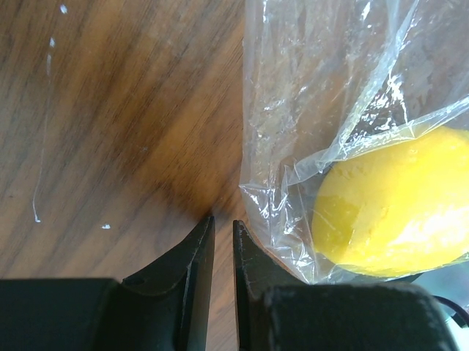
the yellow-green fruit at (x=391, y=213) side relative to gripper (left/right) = right
